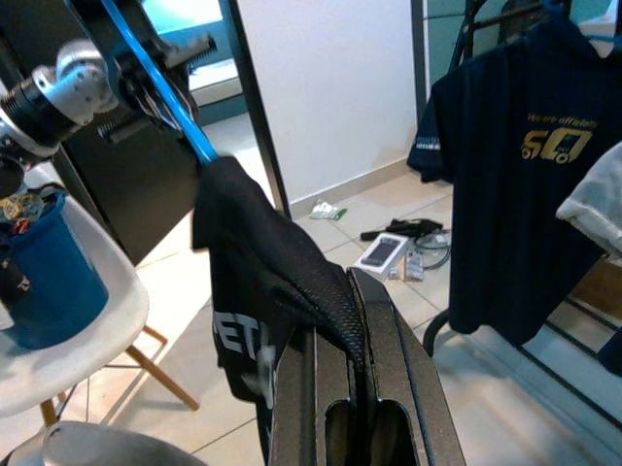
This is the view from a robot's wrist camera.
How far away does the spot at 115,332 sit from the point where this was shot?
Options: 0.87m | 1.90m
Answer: 0.87m
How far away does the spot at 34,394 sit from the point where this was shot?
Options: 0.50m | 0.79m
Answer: 0.79m
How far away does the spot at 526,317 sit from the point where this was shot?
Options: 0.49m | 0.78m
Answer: 0.78m
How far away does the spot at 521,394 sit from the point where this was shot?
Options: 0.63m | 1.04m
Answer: 1.04m
